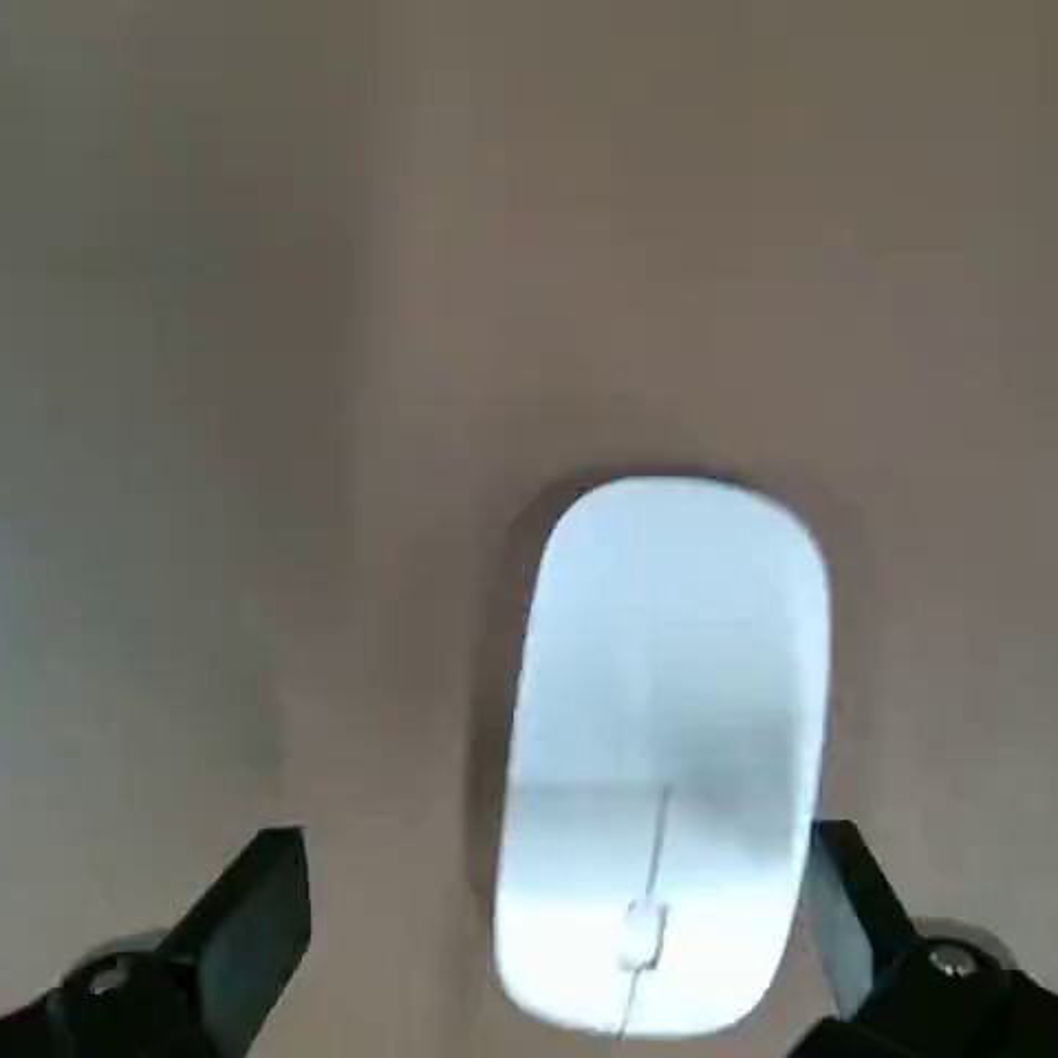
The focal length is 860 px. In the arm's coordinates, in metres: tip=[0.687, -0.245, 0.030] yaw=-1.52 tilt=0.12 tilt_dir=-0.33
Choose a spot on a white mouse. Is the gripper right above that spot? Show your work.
White mouse: at (677, 651)
Spot straight below the gripper: (567, 818)
Error right in the picture ~ 0.021 m
Error up in the picture ~ 0.031 m
Picture right, in the arm's axes = (cos(yaw), sin(yaw)) = (cos(-1.52), sin(-1.52)) = (0.051, -0.999)
Picture up, in the arm's axes = (-sin(yaw), cos(yaw)) = (0.999, 0.051)
Move = error right * picture right + error up * picture up = 0.021 * (0.051, -0.999) + 0.031 * (0.999, 0.051) = (0.032, -0.019) m
Goal = tip + move = (0.687, -0.245) + (0.032, -0.019) = (0.719, -0.264) m
Length of the move = sqrt(0.032**2 + (-0.019)**2) = 0.037 m
Lined up (within 0.02 m)? 0.037 >= 0.02, so no
